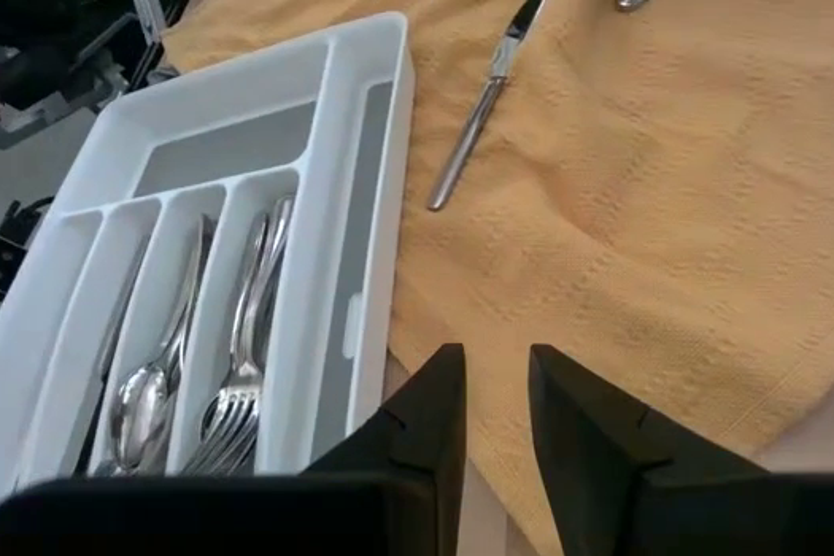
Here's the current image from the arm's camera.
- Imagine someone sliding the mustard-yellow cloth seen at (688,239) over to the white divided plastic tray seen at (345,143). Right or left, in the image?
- left
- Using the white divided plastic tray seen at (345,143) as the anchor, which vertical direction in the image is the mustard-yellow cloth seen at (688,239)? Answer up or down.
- down
